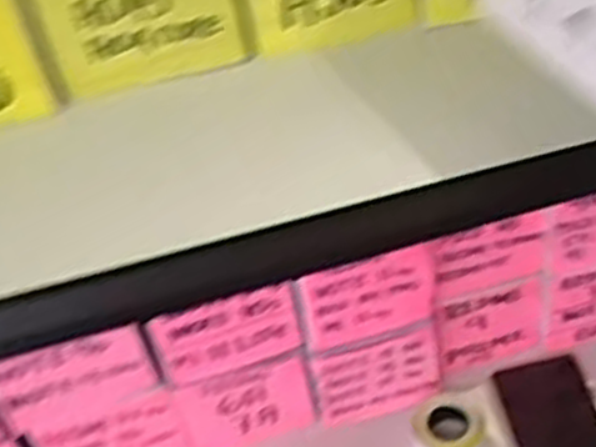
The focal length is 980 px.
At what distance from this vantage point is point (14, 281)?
0.498 metres

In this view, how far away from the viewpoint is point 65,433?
0.744 m

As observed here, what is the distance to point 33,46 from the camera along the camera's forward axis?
523 mm

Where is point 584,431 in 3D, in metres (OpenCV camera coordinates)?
(0.254, 0.187, 0.845)

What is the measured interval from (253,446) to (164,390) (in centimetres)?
10.1

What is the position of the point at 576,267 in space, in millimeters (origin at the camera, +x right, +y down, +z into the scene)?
(217, 35, 744)

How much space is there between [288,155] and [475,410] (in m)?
0.341

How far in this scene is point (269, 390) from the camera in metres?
0.759

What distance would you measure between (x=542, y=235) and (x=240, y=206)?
0.293m

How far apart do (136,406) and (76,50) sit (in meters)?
0.298

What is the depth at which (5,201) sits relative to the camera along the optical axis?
20.95 inches

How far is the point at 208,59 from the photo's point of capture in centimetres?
55.5

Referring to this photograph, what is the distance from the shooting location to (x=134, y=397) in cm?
73.0

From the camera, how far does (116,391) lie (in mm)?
723

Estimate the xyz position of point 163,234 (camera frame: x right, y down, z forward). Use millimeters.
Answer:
(-62, 5, 511)

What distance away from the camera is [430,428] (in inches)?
29.71

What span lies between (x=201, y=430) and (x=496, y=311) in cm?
23.9
